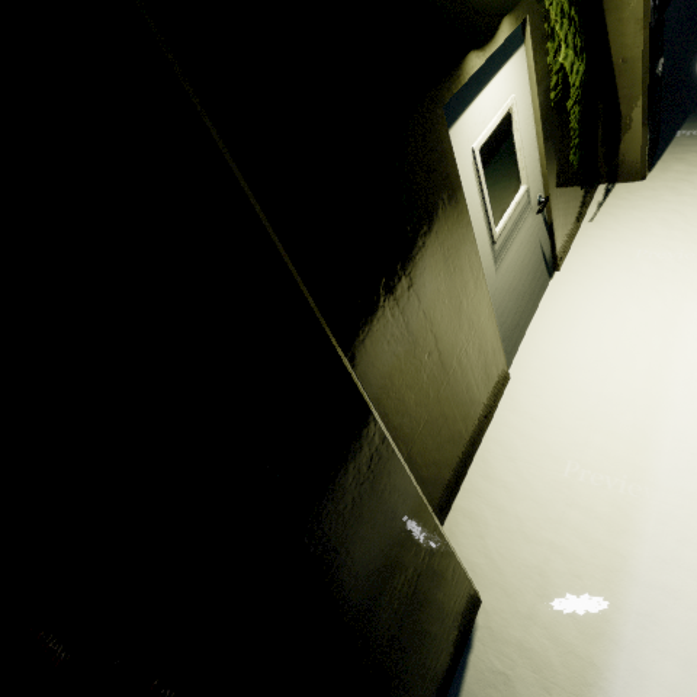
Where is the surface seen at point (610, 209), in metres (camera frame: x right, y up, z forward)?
(3.07, 1.61, 5.19)

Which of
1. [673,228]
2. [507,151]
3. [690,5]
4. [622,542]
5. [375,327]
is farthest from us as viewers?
[690,5]

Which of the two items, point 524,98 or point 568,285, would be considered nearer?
point 524,98

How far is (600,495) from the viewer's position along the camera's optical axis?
3.10 m

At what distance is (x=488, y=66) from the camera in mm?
3045

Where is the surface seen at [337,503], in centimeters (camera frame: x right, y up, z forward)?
(-3, -53, 162)

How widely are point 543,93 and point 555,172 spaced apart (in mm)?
754

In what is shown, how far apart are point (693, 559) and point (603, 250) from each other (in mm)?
3168

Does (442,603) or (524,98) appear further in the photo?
(524,98)

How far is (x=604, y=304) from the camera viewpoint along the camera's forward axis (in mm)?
4232

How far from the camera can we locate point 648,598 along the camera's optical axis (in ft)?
8.60

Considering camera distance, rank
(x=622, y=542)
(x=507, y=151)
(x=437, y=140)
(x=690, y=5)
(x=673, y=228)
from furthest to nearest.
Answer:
(x=690, y=5)
(x=673, y=228)
(x=507, y=151)
(x=622, y=542)
(x=437, y=140)

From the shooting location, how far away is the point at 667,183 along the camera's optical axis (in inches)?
201

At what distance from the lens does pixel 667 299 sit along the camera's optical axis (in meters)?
3.98

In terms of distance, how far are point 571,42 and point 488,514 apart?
3.80m

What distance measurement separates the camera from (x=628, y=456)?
3.20m

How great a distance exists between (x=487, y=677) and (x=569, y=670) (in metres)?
0.46

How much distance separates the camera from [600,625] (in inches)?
104

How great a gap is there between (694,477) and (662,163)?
426 centimetres

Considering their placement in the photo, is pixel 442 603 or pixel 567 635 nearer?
pixel 442 603

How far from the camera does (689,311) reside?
3813 mm

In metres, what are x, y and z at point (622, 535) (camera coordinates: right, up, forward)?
(1.76, -1.18, 2.89)

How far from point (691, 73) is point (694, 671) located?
805 centimetres
